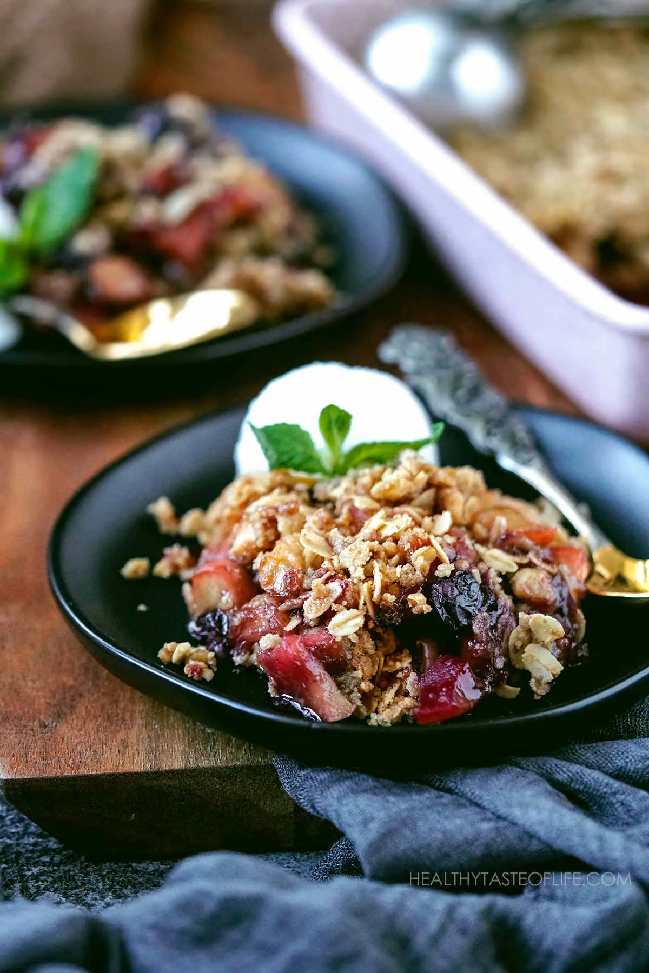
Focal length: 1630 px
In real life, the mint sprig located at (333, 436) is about 4.9 cm long.
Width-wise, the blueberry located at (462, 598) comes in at 1.8 cm.
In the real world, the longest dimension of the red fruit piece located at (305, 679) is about 2.7 cm.
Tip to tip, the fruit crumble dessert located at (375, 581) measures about 12.1 cm.
